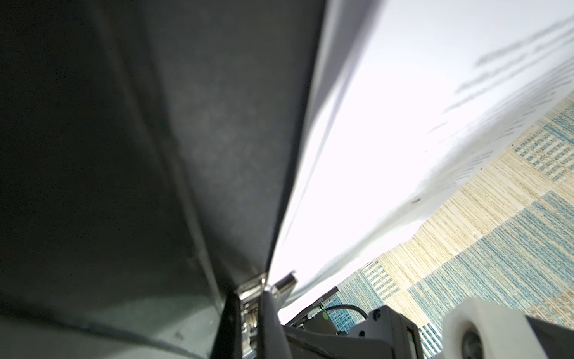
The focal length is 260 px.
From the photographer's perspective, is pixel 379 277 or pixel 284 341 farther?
pixel 379 277

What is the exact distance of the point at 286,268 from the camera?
0.13m

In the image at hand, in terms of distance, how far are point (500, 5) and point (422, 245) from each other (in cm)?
80.0

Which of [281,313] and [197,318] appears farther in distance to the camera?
[281,313]

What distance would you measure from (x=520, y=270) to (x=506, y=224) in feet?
0.30

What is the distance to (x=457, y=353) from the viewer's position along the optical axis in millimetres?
153

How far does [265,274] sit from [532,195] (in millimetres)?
748

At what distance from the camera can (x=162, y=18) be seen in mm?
33

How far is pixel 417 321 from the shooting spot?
2.519ft

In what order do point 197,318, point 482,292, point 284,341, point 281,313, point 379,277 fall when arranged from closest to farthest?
point 284,341 < point 197,318 < point 281,313 < point 482,292 < point 379,277

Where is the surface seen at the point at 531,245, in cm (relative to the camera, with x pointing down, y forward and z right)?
(12.9, 63.3, 52.5)

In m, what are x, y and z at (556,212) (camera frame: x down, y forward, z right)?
(0.059, 0.610, 0.560)

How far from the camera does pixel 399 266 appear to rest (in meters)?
0.80

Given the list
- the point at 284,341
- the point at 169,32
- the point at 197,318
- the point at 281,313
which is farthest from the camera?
the point at 281,313

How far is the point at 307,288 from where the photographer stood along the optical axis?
0.21 m

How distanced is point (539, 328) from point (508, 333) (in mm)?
12

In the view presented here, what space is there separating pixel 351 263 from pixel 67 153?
0.796 ft

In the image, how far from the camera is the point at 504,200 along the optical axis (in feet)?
2.17

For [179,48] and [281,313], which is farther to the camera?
[281,313]

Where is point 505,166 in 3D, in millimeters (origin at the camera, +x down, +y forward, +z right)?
(-33, 657, 505)

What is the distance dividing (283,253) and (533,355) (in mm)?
110

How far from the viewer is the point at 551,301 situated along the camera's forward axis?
610 millimetres

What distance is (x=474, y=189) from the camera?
0.69 metres
